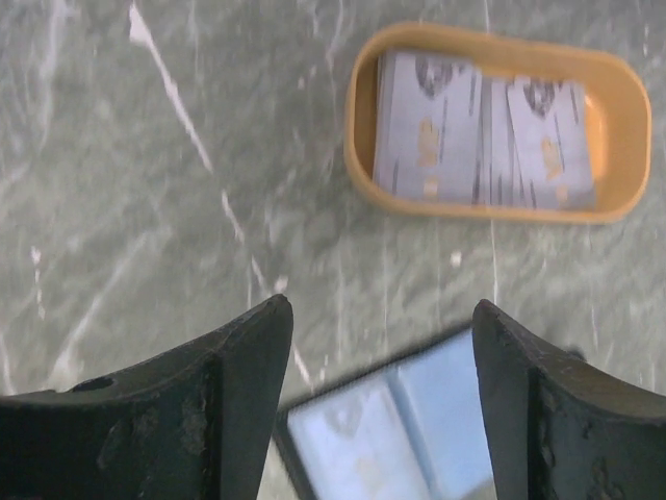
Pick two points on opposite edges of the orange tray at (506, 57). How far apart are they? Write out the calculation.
True size: about 10.7 cm
Edge pixels: (493, 217), (503, 38)
Apparent size = sqrt((503 - 493)^2 + (217 - 38)^2) = 179 px
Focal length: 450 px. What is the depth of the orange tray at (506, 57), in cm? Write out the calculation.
Distance from the camera = focal length * true size / apparent size = 450 * 10.7 / 179 = 26.9 cm
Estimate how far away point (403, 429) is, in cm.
27.8
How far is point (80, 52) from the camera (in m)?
0.243
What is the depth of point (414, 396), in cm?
27.9
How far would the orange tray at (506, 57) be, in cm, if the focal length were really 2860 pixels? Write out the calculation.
Distance from the camera = focal length * true size / apparent size = 2860 * 10.7 / 179 = 171.0 cm
